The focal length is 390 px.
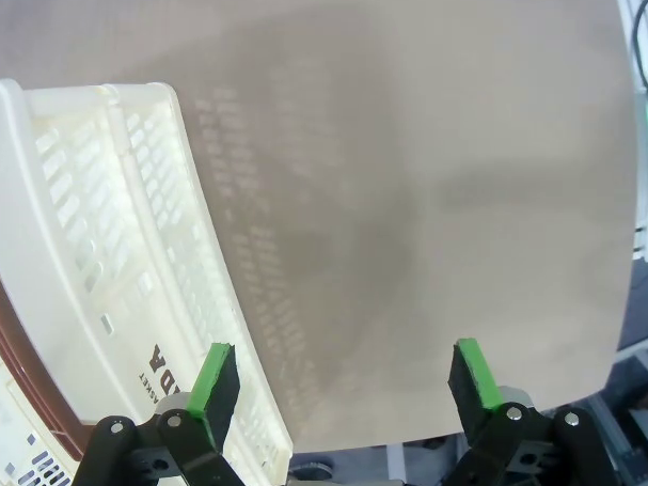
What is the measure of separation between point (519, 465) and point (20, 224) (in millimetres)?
176

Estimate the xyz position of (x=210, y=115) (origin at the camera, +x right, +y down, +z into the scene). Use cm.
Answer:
(-8.2, -9.2, 26.3)

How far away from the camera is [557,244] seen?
0.282 metres

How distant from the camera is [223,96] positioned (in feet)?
0.847

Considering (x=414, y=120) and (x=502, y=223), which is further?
(x=502, y=223)

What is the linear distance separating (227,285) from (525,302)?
0.829 ft

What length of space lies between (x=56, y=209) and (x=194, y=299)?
0.436ft

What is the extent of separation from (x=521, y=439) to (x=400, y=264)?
218mm

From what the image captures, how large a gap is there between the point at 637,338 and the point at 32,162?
2.004 metres

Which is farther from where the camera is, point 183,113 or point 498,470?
point 183,113

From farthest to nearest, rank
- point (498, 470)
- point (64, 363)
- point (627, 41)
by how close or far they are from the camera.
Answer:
point (627, 41)
point (64, 363)
point (498, 470)

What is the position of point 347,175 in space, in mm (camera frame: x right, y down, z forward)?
(17, -48, 274)

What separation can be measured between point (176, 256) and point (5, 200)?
0.452 ft

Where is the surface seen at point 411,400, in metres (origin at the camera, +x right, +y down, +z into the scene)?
(0.084, 0.150, 0.345)

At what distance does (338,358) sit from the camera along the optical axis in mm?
332

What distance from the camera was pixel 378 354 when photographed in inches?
12.91

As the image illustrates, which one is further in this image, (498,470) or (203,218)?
(203,218)

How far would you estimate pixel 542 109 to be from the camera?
0.804 ft

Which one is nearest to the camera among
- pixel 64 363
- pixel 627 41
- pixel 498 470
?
pixel 498 470

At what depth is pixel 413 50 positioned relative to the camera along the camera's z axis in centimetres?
23.9

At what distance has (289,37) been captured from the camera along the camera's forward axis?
241 millimetres

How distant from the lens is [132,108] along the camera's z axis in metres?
0.198

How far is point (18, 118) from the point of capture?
107 millimetres
